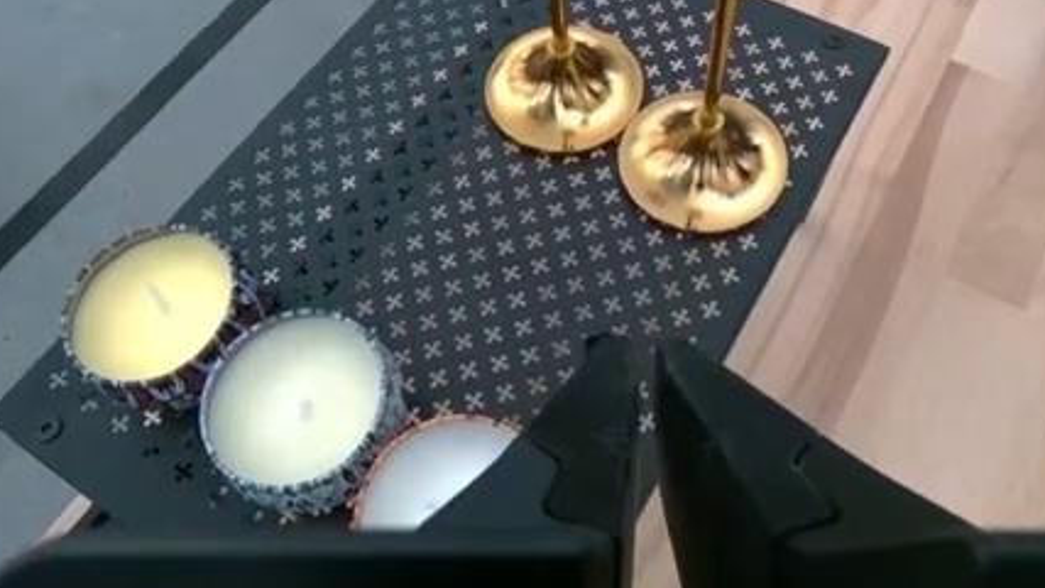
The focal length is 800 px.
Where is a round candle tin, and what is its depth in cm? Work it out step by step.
Position in the image: (165, 302)
Endpoints: (100, 386), (212, 241)
Span in pixels = sqrt((212 - 100)^2 + (386 - 241)^2) = 183 px
True span ≈ 5.8 cm
Distance = focal length * true span / span in pixels = 800 * 5.8 / 183 = 25.4 cm
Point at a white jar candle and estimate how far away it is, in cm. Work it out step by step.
Position in the image: (302, 403)
Endpoints: (240, 488), (358, 326)
Span in pixels = sqrt((358 - 240)^2 + (488 - 326)^2) = 200 px
True span ≈ 5.9 cm
Distance = focal length * true span / span in pixels = 800 * 5.9 / 200 = 23.6 cm
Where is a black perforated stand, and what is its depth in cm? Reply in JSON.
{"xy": [480, 246], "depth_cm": 31.0}
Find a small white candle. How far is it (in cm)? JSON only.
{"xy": [449, 452], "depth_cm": 23.6}
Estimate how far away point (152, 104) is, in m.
1.570
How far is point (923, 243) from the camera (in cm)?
45.6
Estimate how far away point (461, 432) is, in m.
0.239
